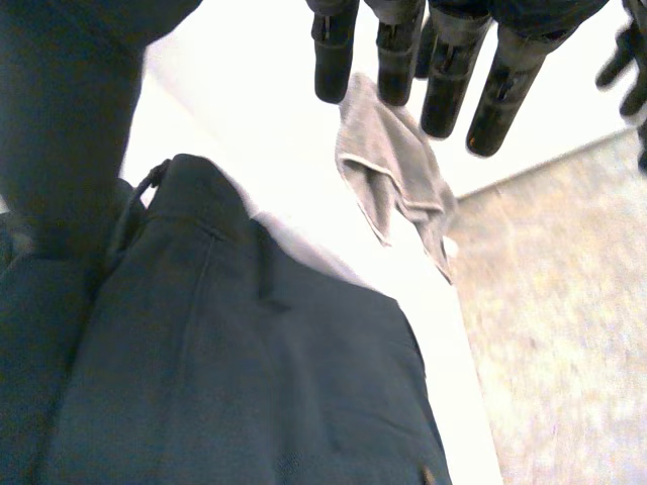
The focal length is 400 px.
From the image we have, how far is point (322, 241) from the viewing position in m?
0.36

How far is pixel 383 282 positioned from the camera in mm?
441

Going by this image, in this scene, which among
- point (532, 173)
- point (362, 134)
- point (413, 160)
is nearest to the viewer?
point (362, 134)

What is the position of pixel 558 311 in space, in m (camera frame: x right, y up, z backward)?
(0.386, -0.117, -0.640)

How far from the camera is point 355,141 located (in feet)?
1.55

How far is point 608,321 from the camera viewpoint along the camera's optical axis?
1.944 ft

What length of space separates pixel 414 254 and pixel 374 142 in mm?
187

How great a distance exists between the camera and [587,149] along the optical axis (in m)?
0.78

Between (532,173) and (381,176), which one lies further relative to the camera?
(532,173)

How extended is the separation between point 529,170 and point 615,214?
193 millimetres

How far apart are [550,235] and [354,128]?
0.46 meters

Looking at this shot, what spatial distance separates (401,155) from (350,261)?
0.917ft

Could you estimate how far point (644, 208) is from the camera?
0.65m

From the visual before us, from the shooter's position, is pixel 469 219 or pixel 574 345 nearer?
pixel 574 345

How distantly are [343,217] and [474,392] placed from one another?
15.24 inches

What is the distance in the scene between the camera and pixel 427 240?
0.67 metres

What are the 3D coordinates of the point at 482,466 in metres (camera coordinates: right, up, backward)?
(0.208, -0.291, -0.505)

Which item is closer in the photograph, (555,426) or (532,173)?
(555,426)

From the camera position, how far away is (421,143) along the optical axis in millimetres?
658

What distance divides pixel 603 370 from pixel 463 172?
0.43 m

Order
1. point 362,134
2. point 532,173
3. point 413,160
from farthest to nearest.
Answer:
point 532,173 > point 413,160 > point 362,134

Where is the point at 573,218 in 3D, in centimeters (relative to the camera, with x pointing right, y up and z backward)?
(45.8, 3.7, -71.4)

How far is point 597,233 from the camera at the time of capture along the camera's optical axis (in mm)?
673
